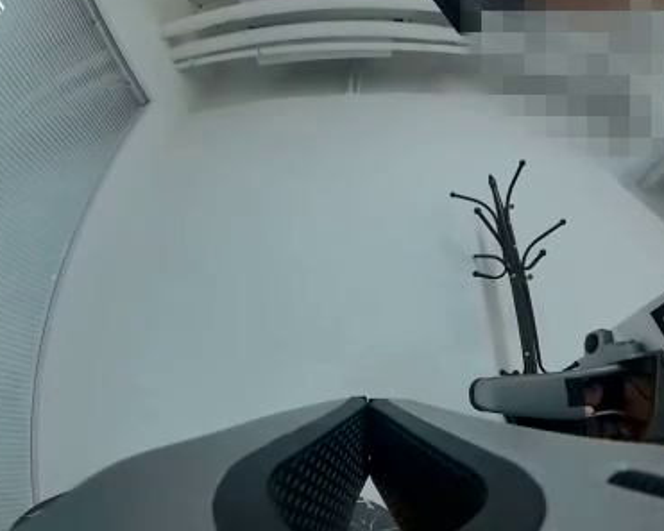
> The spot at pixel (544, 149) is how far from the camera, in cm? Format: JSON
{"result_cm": 113.5}
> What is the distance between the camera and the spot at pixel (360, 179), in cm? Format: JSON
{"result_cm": 117.6}
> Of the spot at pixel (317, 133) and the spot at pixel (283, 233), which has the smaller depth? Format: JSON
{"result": "spot at pixel (283, 233)"}
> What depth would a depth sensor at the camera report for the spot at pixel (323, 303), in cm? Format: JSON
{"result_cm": 96.5}
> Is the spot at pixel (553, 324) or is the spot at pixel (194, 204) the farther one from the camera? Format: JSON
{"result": "spot at pixel (194, 204)"}
